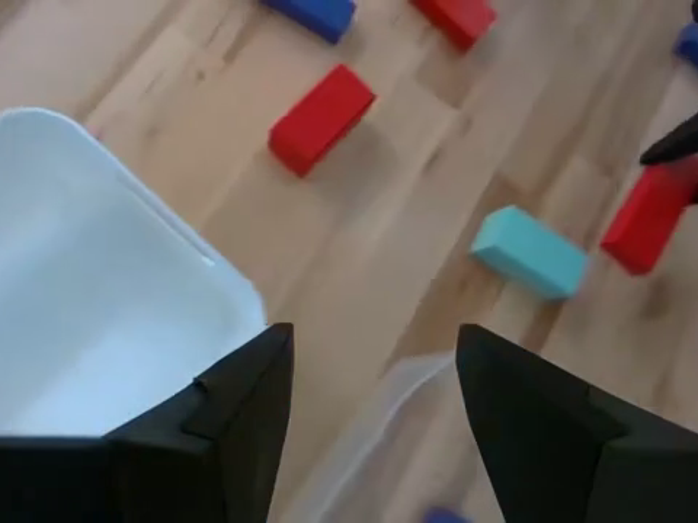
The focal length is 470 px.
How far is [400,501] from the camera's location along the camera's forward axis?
0.28m

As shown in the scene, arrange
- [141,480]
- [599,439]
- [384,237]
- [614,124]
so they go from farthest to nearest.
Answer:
[614,124]
[384,237]
[599,439]
[141,480]

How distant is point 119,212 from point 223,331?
0.09 m

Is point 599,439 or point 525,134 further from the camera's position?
point 525,134

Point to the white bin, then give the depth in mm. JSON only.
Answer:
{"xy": [32, 291], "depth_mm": 246}

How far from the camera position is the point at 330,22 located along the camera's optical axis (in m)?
0.29

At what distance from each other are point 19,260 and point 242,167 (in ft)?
0.43

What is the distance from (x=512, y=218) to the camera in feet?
0.95

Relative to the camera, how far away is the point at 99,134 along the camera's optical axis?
265 mm

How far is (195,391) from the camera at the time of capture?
0.231 ft

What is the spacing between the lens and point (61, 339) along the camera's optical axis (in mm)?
246

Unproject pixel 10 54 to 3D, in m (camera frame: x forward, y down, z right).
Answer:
(0.259, -0.116, -0.189)

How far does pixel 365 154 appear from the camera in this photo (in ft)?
0.99

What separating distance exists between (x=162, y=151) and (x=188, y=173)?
0.76 inches

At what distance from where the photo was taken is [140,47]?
0.28 m

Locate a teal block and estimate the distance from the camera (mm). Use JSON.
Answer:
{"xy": [530, 250], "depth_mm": 288}

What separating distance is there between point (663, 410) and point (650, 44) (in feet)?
0.92

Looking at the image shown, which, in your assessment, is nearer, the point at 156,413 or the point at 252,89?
the point at 156,413

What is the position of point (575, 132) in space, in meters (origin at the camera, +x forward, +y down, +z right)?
(0.343, -0.093, 0.164)
